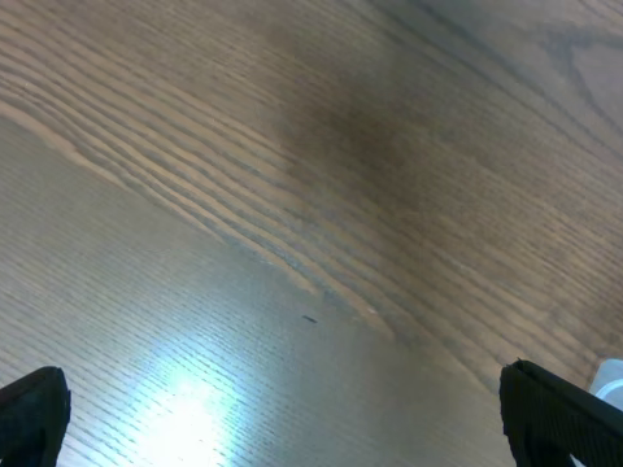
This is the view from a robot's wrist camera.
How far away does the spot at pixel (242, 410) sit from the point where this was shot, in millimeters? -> The spot at pixel (242, 410) sits about 292 millimeters away.
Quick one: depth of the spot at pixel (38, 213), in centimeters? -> Estimated at 28.8 centimeters.
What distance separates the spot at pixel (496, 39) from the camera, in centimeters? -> It's about 32.1 centimeters away.
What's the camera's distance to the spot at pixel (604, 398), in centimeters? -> Depth: 31.3 centimeters.
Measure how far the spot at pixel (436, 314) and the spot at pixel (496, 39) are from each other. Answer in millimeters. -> Straight line: 211 millimeters.
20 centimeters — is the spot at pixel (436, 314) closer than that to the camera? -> no
